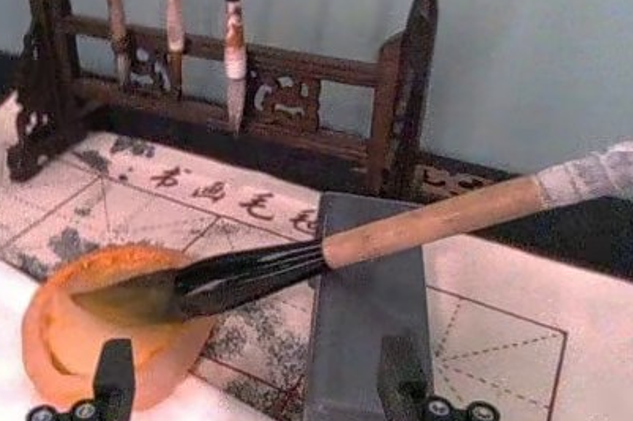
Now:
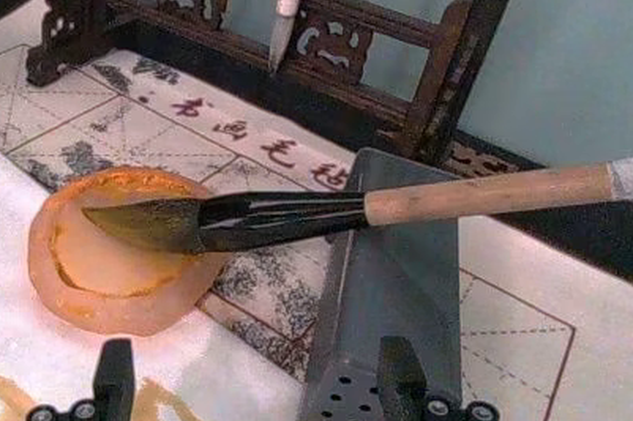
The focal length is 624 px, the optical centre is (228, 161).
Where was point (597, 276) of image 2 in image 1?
[583, 276]
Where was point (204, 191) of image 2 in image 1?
[185, 259]
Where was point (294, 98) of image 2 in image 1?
[267, 151]
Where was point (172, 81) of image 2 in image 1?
[149, 154]
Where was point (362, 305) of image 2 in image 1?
[332, 348]
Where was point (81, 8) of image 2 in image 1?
[51, 102]
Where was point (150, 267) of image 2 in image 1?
[139, 341]
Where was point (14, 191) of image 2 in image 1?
[6, 288]
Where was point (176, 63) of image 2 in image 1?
[151, 137]
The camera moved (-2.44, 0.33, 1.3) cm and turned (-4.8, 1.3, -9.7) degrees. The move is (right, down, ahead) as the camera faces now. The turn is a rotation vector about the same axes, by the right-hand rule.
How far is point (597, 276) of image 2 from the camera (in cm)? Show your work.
Match in image 1: (583, 276)
Lens distortion: small
Without the rotation = (583, 276) rotated by (4.8, -1.3, 9.7) degrees = (540, 277)
Disparity in x = 540 - 597 = -57 px
Pixels from centre = 540 - 228 = 312 px
Depth = (focal length * move right - pixels from centre * move ahead) / disparity = (624 * (-2.44) - 312 * 1.3) / (-57) = (-1522.56 - 405.6) / (-57) = -1928.16 / (-57) = 33.8 cm
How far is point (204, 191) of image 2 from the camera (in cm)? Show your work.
Match in image 1: (185, 259)
Lens distortion: small
Without the rotation = (185, 259) rotated by (4.8, -1.3, 9.7) degrees = (160, 197)
Disparity in x = 160 - 204 = -44 px
Pixels from centre = 160 - 228 = -68 px
Depth = (focal length * move right - pixels from centre * move ahead) / disparity = (624 * (-2.44) - (-68) * 1.3) / (-44) = (-1522.56 - (-88.4)) / (-44) = -1434.16 / (-44) = 32.6 cm
